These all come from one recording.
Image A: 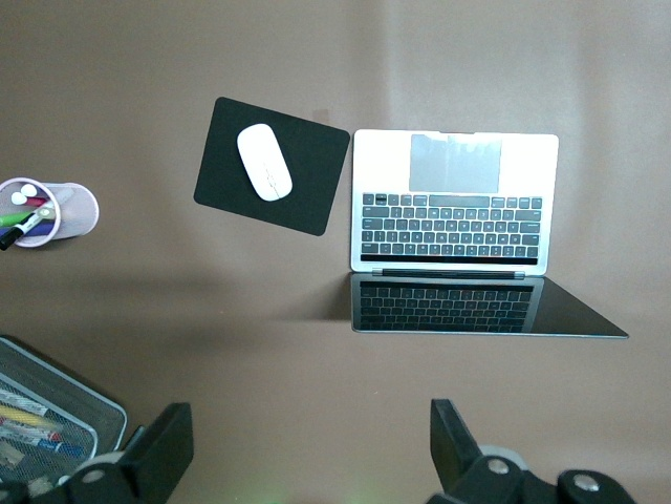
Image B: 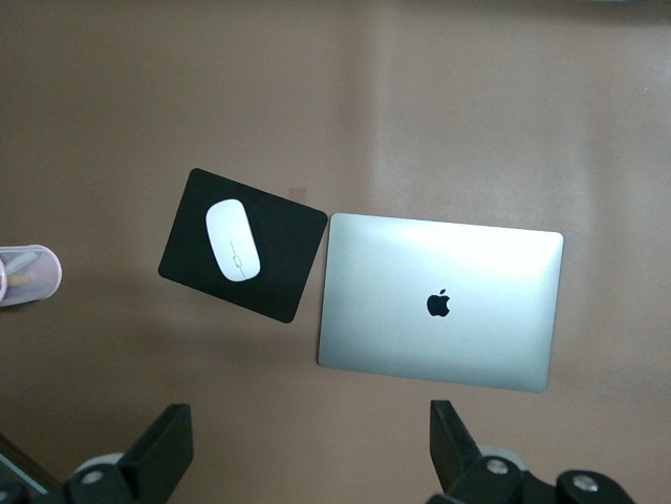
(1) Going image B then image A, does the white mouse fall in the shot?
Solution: No
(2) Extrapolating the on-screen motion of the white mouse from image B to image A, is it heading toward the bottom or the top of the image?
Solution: The top
